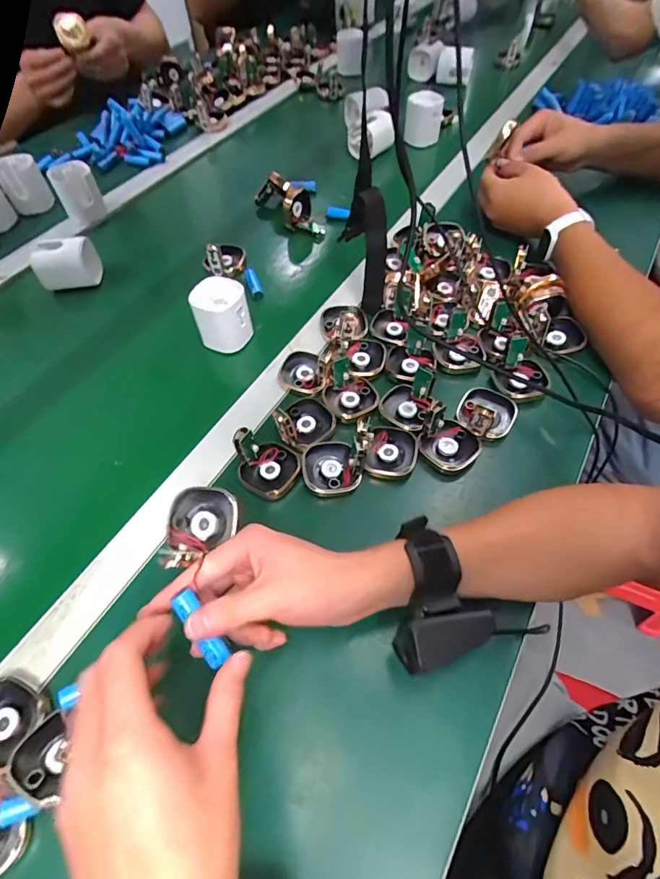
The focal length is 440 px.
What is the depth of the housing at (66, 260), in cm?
57.2
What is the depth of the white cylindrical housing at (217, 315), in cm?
49.9
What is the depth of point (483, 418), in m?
0.411
